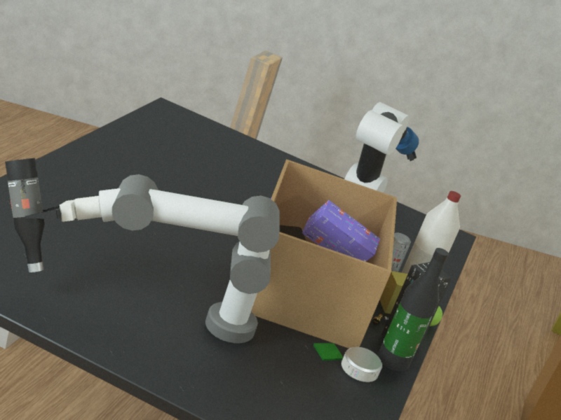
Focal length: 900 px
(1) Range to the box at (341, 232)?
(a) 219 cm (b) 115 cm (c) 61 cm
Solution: a
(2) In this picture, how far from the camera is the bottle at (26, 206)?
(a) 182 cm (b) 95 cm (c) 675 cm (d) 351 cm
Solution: a
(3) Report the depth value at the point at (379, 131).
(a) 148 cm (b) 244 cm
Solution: b
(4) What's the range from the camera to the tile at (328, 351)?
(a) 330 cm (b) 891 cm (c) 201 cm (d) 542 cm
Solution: c
